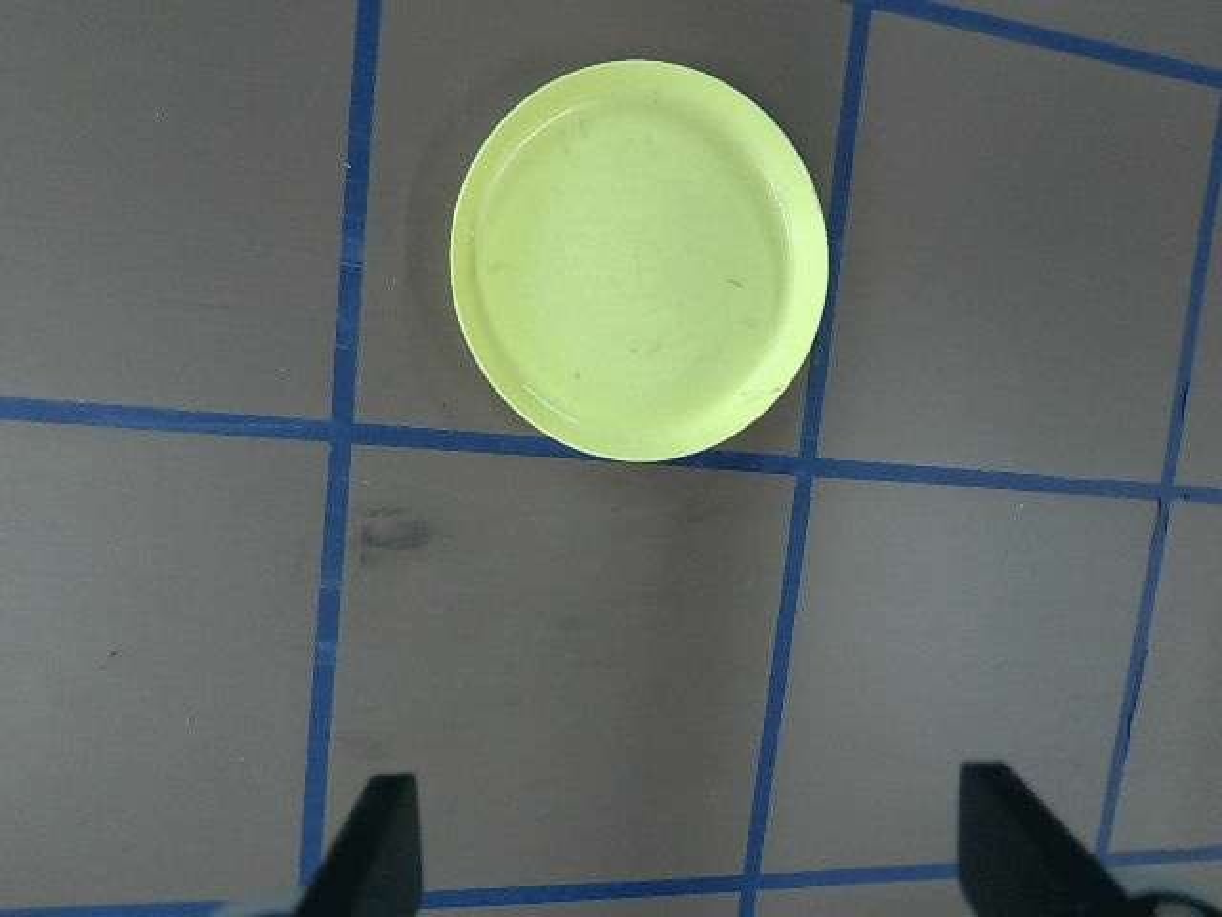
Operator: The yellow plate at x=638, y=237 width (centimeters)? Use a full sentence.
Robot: The width across the yellow plate at x=638, y=237 works out to 18 centimeters.
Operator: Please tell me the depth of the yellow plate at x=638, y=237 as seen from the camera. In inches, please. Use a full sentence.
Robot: The yellow plate at x=638, y=237 has a depth from the camera of 17 inches.
